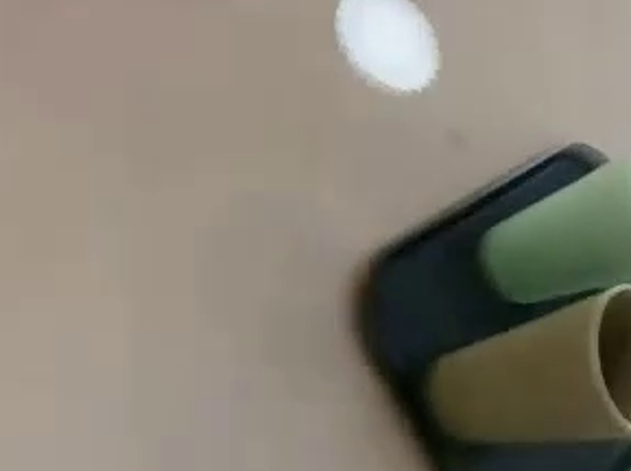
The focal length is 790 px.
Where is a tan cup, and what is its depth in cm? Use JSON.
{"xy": [588, 371], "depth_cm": 40.5}
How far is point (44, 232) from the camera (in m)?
0.41
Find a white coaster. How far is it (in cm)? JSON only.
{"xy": [385, 33], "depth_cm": 57.8}
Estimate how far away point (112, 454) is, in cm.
41.2
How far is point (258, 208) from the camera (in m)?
0.49
